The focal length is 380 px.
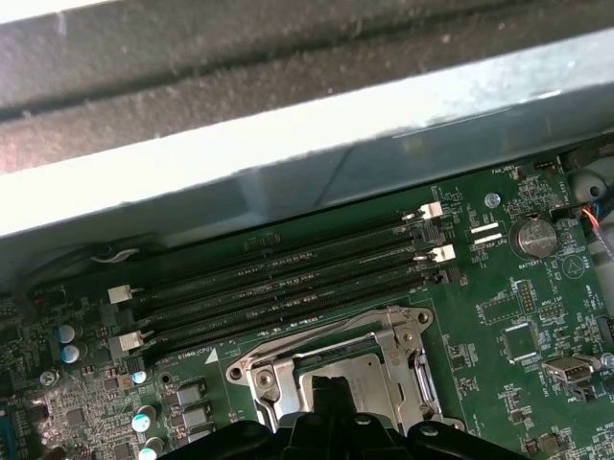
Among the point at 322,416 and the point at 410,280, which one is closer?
the point at 322,416

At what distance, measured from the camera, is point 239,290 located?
0.179 meters

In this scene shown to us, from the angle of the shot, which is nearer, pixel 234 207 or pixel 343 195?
pixel 234 207

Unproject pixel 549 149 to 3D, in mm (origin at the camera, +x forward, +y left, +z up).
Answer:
(194, -125, 44)

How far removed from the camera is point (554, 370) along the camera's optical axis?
184 mm

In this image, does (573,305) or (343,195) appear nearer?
(343,195)

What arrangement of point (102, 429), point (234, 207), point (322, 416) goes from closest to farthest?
point (322, 416), point (234, 207), point (102, 429)

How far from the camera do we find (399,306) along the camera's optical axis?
0.599 ft

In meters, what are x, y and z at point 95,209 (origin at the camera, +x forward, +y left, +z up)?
(0.036, 0.020, 0.002)

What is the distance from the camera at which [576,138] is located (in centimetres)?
18.9

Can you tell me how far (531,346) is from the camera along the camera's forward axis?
0.190 m

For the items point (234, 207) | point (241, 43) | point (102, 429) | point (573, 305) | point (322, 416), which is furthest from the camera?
point (573, 305)

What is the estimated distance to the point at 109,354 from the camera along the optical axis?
0.175 m

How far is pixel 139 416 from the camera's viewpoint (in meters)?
0.166

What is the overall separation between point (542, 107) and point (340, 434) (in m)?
0.107

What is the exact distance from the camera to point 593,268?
19.6 centimetres

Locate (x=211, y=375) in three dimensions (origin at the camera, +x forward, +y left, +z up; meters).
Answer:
(0.177, 0.045, -0.066)

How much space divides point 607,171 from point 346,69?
9.91 inches

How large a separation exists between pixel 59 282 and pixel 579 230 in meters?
0.261

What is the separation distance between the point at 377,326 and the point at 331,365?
29 mm

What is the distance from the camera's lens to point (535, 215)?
18.9cm

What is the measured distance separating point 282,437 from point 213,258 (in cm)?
9.7

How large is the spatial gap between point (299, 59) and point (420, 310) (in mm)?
168
